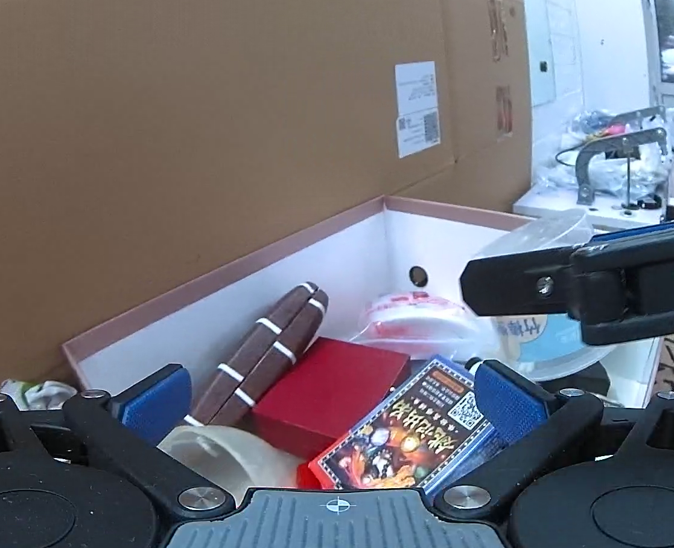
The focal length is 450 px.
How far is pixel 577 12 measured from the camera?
36.81 inches

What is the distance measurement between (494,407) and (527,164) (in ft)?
2.267

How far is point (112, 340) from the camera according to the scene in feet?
0.796

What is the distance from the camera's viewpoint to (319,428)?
232mm

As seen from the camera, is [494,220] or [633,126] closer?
[494,220]

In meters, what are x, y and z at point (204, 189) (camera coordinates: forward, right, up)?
(0.276, -0.084, 0.054)

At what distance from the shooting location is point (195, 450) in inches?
8.07

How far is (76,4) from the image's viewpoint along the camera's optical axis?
0.595 ft

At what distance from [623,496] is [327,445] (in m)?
0.189

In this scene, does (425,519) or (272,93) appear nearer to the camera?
(425,519)

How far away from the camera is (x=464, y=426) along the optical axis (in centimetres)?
19.0

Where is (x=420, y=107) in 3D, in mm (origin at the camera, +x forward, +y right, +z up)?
(424, 83, 166)

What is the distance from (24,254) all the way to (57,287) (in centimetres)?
2.8

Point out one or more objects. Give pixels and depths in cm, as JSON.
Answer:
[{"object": "pink container", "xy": [220, 293], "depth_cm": 29.6}, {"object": "red box", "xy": [332, 396], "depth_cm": 25.4}, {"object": "card box", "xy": [407, 438], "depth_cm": 19.6}]

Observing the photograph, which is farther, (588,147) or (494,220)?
(588,147)

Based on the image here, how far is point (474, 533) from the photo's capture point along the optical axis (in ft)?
0.180

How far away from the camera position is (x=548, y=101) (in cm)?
83.5

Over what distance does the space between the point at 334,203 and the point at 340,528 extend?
0.325 meters
